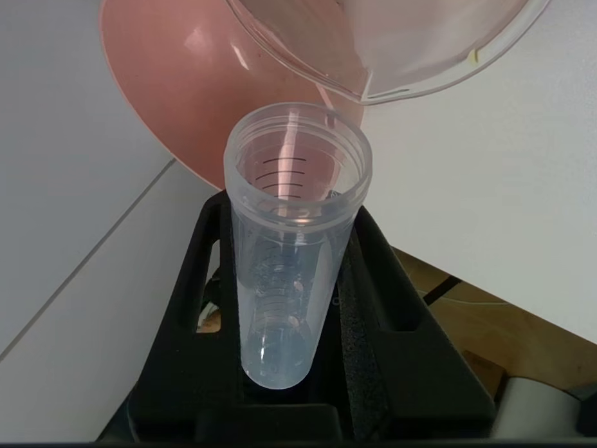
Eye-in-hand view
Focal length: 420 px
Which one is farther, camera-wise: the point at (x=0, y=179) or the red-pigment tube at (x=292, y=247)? the point at (x=0, y=179)
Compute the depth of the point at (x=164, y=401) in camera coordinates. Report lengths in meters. 0.065 m
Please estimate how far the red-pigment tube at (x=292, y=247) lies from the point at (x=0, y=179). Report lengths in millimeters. 260 mm
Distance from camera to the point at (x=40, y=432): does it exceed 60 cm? nope
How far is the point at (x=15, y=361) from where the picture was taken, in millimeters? 352 mm
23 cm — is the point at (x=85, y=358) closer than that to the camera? nope
